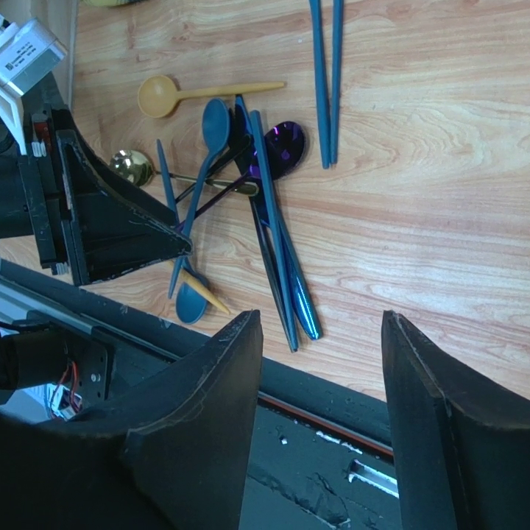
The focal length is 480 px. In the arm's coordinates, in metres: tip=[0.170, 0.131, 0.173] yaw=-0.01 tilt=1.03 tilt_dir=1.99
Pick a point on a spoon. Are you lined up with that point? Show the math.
Spoon: pixel (159, 94)
Where the gripper would land if lowered straight down: (481, 293)
Gap right in the picture ≈ -0.299 m
Gap up in the picture ≈ 0.184 m
Picture right, in the arm's axes = (cos(yaw), sin(yaw)) = (cos(-0.01), sin(-0.01)) = (1.000, -0.010)
Picture up, in the arm's axes = (-sin(yaw), cos(yaw)) = (0.010, 1.000)
Move = gap right × picture right + gap up × picture up = -0.299 × (1.000, -0.010) + 0.184 × (0.010, 1.000) = (-0.297, 0.187) m
Goal = tip + move = (0.170, 0.131) + (-0.297, 0.187) = (-0.127, 0.318) m
Distance to move = √((-0.297)² + 0.187²) = 0.351 m
Lined up (within 0.02 m)? 0.351 ≥ 0.02, so no
